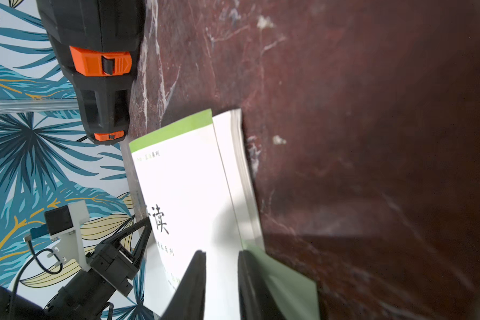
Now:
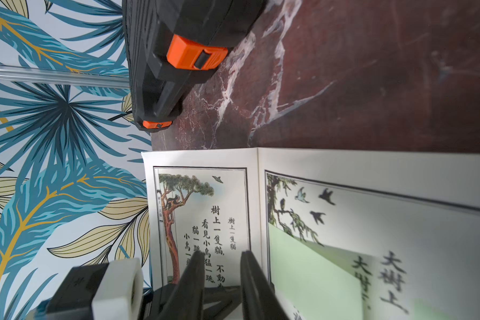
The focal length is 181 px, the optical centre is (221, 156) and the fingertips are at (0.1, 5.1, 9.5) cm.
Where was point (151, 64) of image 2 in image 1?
[69, 76]
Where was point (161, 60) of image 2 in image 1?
[71, 71]
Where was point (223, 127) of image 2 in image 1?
[148, 126]
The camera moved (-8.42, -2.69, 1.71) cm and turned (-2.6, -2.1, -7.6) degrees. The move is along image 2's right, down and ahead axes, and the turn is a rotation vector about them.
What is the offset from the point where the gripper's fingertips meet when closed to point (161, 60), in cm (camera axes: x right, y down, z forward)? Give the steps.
Match in image 1: (71, 71)
Lens distortion: small
With the camera's turn undone = (71, 71) rotated by (2.6, 2.1, 7.6) degrees = (91, 45)
Disparity in x = 91 - 161 = -70 px
Pixels from centre = 91 - 221 = -130 px
Depth = (focal length * move right - pixels from centre * move ahead) / disparity = (181 * (-8.42) - (-130) * 1.71) / (-70) = (-1524.02 - (-222.3)) / (-70) = -1301.72 / (-70) = 18.6 cm
Right of the camera ≈ -6.2 cm
Down from the camera ≈ -9.2 cm
From the fingertips = (right, down, depth) - fingertips = (-6.2, -9.2, 18.6) - (0.1, 5.1, 9.5) = (-6.3, -14.3, 9.1) cm
Between the fingers? no
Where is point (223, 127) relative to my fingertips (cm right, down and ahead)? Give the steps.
Match in image 1: (148, 126)
Lens distortion: small
With the camera's turn undone = (148, 126) rotated by (2.6, 2.1, 7.6) degrees = (160, 109)
Disparity in x = 160 - 223 = -63 px
Pixels from centre = 160 - 221 = -61 px
Depth = (focal length * move right - pixels from centre * move ahead) / disparity = (181 * (-8.42) - (-61) * 1.71) / (-63) = (-1524.02 - (-104.31)) / (-63) = -1419.71 / (-63) = 22.5 cm
Right of the camera ≈ 0.3 cm
Down from the camera ≈ -3.4 cm
From the fingertips = (right, down, depth) - fingertips = (0.3, -3.4, 22.5) - (0.1, 5.1, 9.5) = (0.2, -8.5, 13.0) cm
Between the fingers? no
